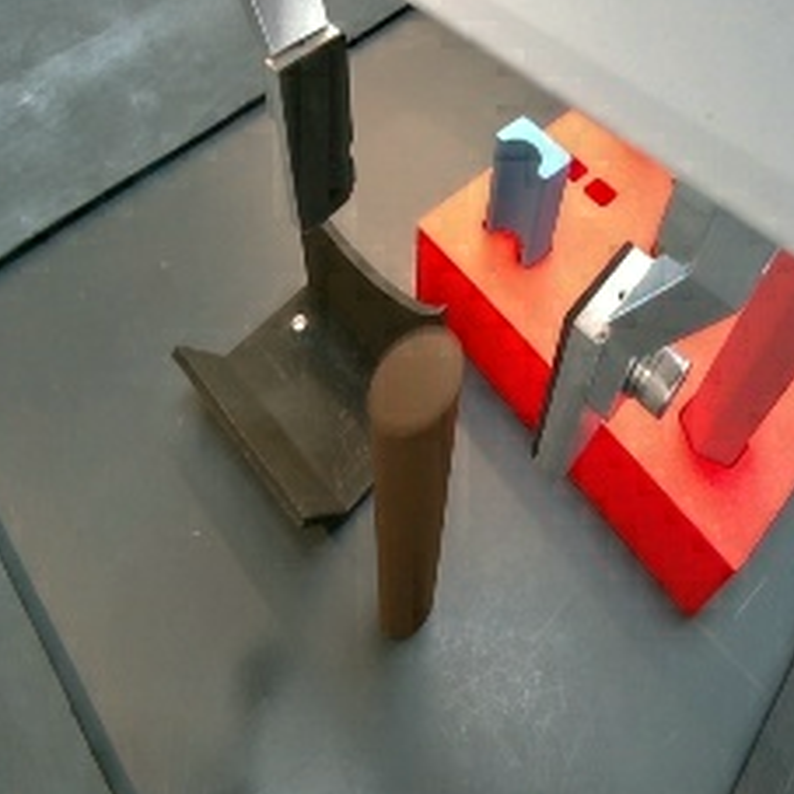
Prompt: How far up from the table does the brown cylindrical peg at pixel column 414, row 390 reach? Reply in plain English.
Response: The brown cylindrical peg at pixel column 414, row 390 stands 150mm high.

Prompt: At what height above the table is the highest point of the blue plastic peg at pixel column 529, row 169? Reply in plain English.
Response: The top of the blue plastic peg at pixel column 529, row 169 is 100mm above the table.

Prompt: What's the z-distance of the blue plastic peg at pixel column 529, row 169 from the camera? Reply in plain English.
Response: Relative to the camera, the blue plastic peg at pixel column 529, row 169 sits at a depth of 311mm.

